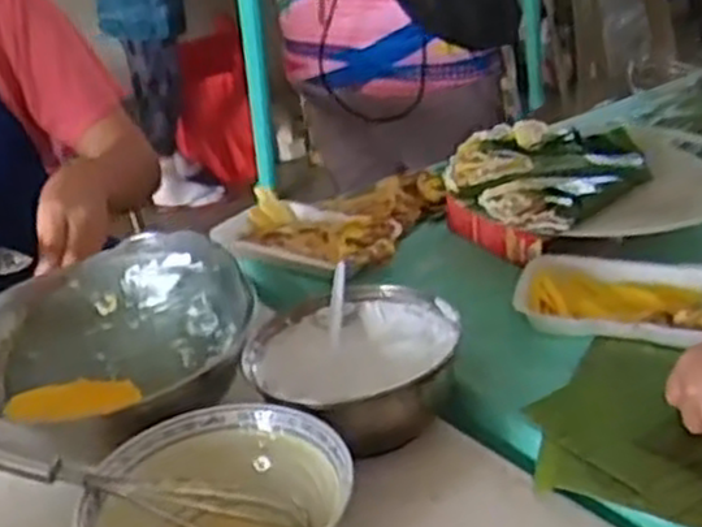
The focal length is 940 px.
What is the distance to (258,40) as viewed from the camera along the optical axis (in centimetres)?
285.1

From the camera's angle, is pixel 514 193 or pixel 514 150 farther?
pixel 514 150

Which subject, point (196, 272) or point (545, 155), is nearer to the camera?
point (196, 272)

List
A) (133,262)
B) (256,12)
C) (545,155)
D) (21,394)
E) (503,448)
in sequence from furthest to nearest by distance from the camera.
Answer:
1. (256,12)
2. (545,155)
3. (133,262)
4. (21,394)
5. (503,448)

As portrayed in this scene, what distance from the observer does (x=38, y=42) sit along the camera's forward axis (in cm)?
120.8

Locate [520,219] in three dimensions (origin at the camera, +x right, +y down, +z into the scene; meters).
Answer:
(0.159, -0.040, 0.880)

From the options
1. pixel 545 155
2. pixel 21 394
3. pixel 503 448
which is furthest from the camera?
pixel 545 155

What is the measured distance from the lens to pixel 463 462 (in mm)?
676

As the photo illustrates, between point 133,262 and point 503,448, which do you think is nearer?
point 503,448

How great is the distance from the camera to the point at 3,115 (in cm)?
122.7

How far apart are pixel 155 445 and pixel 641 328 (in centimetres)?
38.8

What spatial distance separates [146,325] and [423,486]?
0.968 feet

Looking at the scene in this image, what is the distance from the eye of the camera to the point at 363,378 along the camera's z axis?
774mm

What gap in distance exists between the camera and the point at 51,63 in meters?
1.218

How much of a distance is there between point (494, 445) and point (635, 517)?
5.27 inches

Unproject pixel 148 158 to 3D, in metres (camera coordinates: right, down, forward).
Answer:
(-0.254, -0.131, 1.213)

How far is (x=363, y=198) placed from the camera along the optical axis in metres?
1.042

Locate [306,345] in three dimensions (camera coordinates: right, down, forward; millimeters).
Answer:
(-37, 69, 782)

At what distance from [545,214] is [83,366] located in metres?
0.430

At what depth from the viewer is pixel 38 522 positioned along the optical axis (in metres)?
0.620

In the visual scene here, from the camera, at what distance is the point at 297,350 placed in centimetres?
78.5

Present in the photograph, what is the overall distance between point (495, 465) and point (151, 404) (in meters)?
0.252

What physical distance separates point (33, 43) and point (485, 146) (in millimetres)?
584
